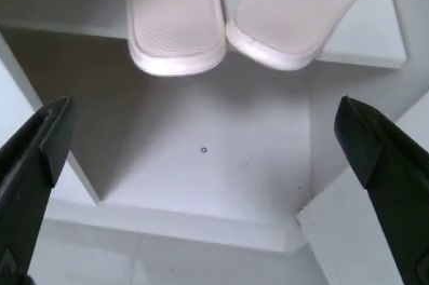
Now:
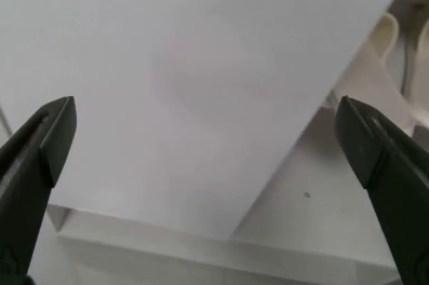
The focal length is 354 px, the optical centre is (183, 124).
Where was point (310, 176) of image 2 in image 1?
[212, 126]
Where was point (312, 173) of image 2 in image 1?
[215, 122]
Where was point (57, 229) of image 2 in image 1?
out of view
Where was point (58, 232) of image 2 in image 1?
out of view
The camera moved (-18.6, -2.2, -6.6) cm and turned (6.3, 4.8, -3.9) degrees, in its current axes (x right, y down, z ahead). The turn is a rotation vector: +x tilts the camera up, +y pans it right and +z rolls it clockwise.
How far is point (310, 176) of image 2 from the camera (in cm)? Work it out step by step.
Match in image 1: (212, 126)
Lens distortion: small
With the camera's turn undone = (212, 126) rotated by (-6.3, -4.8, 3.9) degrees = (181, 166)
Parallax in x = 181 - 310 = -129 px
Pixels from centre = 181 - 183 = -2 px
Depth = (focal length * move right - pixels from centre * move ahead) / parallax = (354 * (-18.6) - (-2) * (-6.6)) / (-129) = (-6584.4 - 13.2) / (-129) = -6597.6 / (-129) = 51.1 cm
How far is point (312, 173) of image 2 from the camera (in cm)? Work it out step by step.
Match in image 1: (215, 122)
Lens distortion: small
With the camera's turn undone = (215, 122) rotated by (-6.3, -4.8, 3.9) degrees = (184, 162)
Parallax in x = 184 - 312 = -128 px
Pixels from centre = 184 - 183 = 1 px
Depth = (focal length * move right - pixels from centre * move ahead) / parallax = (354 * (-18.6) - 1 * (-6.6)) / (-128) = (-6584.4 - (-6.6)) / (-128) = -6577.8 / (-128) = 51.4 cm
